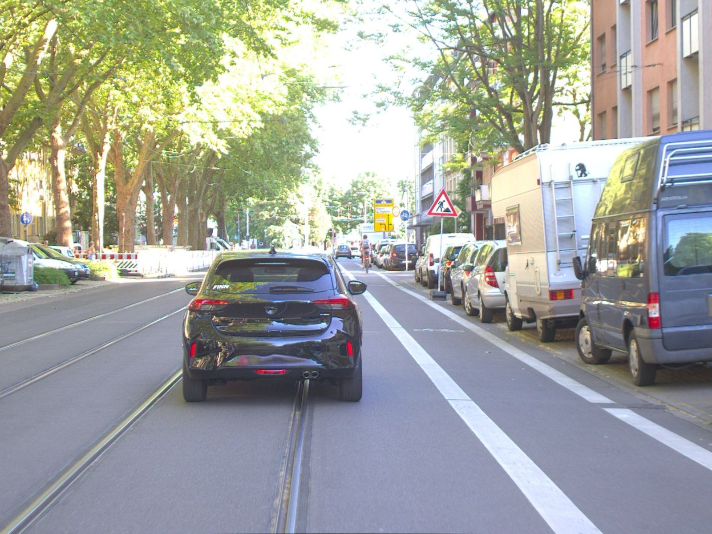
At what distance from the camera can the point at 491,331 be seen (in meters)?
26.2

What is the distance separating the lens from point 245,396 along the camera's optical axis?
533 inches

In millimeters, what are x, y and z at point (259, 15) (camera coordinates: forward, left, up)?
(60956, 3853, 9982)

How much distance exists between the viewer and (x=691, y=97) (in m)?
43.3

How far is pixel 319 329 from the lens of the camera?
13537 millimetres

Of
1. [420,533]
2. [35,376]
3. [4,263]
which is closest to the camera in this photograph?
[420,533]

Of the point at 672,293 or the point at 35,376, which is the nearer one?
the point at 672,293

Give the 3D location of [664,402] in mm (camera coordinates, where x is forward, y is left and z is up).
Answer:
(15374, -3096, -1347)

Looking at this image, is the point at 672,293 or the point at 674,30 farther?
the point at 674,30

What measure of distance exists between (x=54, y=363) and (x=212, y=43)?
4034 cm

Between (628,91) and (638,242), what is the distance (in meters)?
38.2

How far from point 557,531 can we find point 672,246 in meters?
8.24

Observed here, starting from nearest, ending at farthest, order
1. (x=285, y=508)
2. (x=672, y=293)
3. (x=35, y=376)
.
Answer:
(x=285, y=508)
(x=672, y=293)
(x=35, y=376)

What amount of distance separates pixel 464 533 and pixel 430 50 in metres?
57.7

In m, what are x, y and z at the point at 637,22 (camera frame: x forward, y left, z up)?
(51.80, -9.53, 8.24)

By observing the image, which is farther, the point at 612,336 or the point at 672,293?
the point at 612,336

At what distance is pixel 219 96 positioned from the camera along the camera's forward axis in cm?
7190

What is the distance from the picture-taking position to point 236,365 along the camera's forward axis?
44.2 ft

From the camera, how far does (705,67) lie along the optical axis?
43048 mm

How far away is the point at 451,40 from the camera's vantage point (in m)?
59.3

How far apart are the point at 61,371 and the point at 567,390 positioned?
6.24 meters

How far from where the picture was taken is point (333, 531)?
8.02 m

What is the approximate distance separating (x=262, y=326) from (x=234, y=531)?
5550 millimetres
